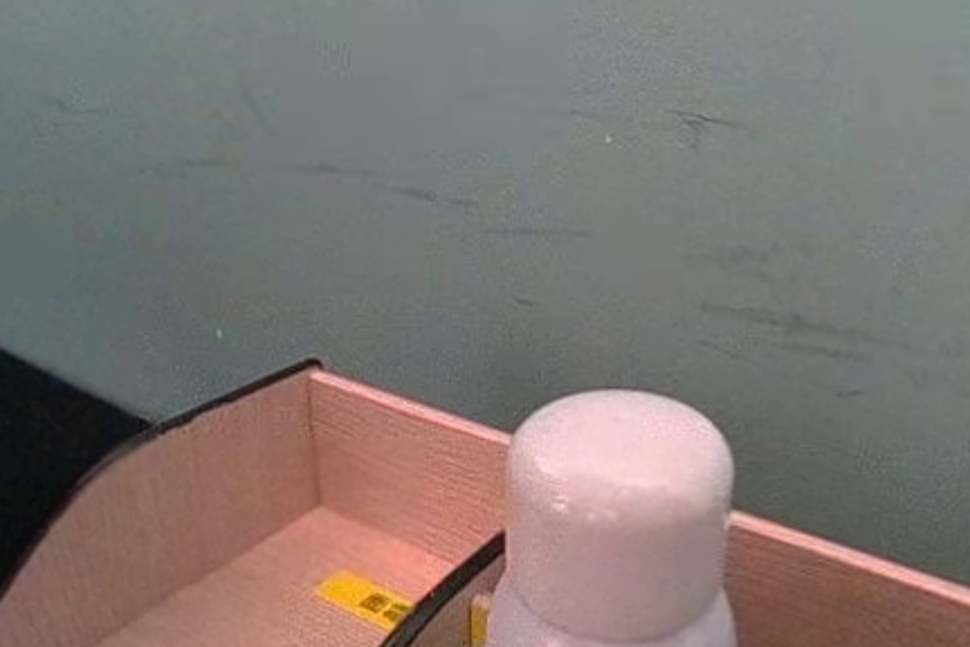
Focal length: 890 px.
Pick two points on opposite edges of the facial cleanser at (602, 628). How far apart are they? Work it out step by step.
Real span: about 3.8 cm
Edge pixels: (487, 631), (732, 625)
Span in the image = sqrt((732 - 487)^2 + (631 - 625)^2) = 245 px
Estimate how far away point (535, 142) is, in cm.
31.8
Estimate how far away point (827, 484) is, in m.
0.30
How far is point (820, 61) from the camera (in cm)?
25.3
